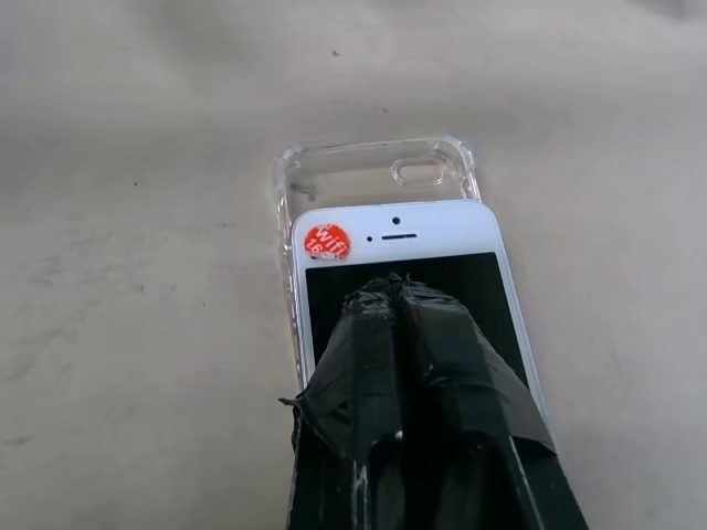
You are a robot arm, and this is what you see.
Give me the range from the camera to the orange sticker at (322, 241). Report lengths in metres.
0.11 metres

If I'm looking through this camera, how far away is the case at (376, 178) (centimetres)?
13 centimetres

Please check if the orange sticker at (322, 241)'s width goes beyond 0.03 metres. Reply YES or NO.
NO

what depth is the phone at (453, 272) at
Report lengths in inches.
5 inches

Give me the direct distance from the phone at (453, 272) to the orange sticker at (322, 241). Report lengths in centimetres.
4 centimetres

